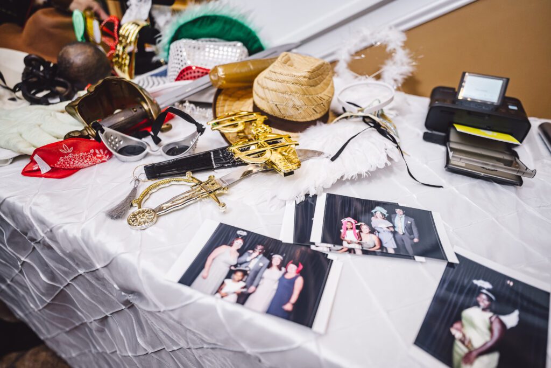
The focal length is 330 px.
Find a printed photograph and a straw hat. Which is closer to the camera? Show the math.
Printed photograph: at (258, 273), depth ≈ 33.3 cm
Straw hat: at (284, 94), depth ≈ 45.5 cm
Comparison: 33.3 < 45.5
Closer to the camera: printed photograph
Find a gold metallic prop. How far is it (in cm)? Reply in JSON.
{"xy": [198, 191], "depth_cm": 40.7}
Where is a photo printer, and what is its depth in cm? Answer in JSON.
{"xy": [479, 129], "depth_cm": 49.2}
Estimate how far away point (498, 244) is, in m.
0.37
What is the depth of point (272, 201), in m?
0.41
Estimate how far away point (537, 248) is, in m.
0.36
